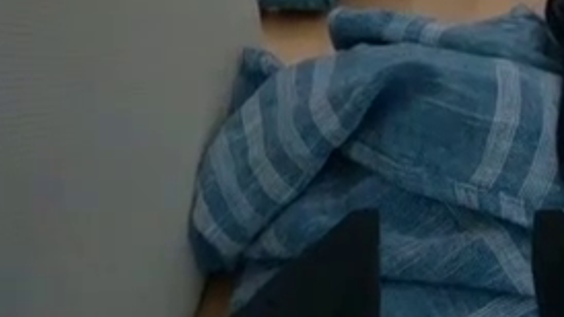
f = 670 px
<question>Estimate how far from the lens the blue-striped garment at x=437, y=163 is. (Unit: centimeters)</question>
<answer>20.1 cm or so.</answer>
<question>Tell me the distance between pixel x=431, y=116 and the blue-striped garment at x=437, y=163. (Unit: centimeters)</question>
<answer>Just about 1.5 cm.</answer>
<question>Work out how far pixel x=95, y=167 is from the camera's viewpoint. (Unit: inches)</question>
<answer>Approximately 7.5 in.</answer>
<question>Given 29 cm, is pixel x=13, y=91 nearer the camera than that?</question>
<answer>yes</answer>
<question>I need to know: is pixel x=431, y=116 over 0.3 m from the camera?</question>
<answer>no</answer>
